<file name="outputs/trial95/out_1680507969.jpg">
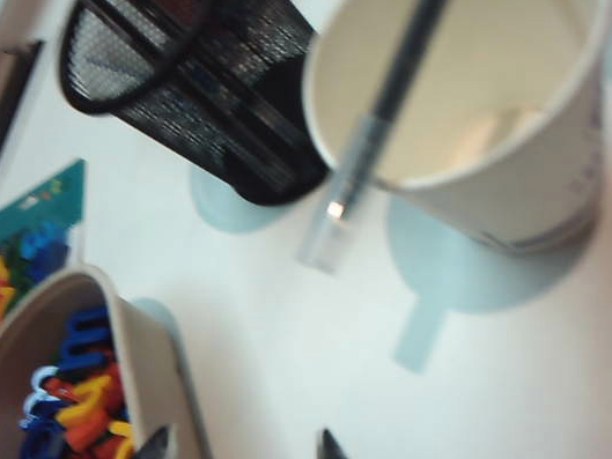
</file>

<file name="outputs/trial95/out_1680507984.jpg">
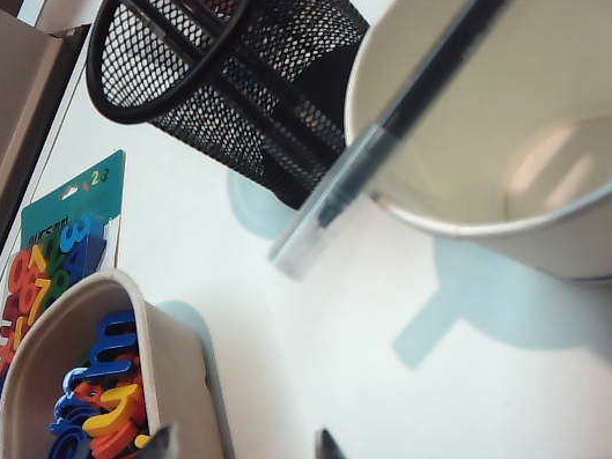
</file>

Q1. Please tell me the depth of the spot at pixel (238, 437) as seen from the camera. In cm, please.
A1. 22.2

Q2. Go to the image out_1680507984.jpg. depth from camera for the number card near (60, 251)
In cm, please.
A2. 34.3

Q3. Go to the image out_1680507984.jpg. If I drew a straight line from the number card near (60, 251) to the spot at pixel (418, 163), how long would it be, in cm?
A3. 28.3

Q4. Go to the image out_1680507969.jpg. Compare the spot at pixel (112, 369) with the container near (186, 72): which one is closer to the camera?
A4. container near (186, 72)

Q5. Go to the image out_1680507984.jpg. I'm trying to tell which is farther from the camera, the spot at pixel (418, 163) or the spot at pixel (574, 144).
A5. spot at pixel (574, 144)

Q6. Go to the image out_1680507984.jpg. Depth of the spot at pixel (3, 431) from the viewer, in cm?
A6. 24.6

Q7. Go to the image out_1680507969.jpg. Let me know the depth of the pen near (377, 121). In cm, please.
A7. 11.7

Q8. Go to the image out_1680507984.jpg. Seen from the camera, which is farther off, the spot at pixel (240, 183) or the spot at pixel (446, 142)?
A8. spot at pixel (240, 183)

